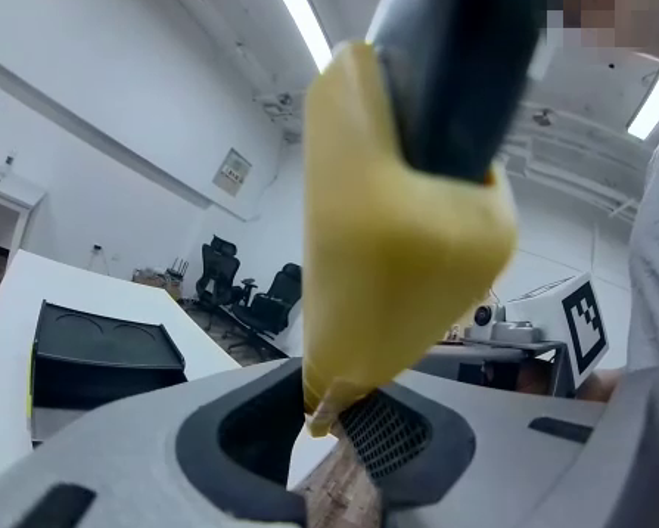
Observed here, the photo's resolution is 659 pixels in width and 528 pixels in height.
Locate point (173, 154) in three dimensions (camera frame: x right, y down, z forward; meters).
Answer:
(-1.707, -1.189, 1.956)

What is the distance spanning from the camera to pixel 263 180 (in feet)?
10.54

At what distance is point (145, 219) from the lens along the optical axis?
2011mm

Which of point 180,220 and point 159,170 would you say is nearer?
point 159,170

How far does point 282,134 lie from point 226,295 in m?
2.58

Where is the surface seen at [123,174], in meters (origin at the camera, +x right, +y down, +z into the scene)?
(-2.070, -0.873, 1.631)

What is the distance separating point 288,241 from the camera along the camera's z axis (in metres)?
2.96

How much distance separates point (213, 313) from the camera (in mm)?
2759

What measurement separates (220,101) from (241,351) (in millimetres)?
2964

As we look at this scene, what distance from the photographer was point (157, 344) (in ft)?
1.14

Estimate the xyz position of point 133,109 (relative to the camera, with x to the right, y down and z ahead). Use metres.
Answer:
(-1.871, -1.455, 1.406)

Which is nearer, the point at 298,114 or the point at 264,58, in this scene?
the point at 264,58

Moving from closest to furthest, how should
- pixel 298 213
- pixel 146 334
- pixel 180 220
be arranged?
1. pixel 146 334
2. pixel 180 220
3. pixel 298 213

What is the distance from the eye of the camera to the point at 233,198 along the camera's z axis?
289.6 cm

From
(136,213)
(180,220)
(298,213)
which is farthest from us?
(298,213)

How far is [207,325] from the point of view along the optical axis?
2423 millimetres

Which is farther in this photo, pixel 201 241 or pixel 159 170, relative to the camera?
pixel 201 241

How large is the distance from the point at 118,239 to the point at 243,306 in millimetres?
1586

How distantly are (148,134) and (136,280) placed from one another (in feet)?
5.26

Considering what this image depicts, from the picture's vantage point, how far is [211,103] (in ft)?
6.73

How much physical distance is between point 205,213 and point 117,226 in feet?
3.64

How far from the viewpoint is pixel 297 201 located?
120.32 inches

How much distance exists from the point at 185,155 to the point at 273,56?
153.8 centimetres
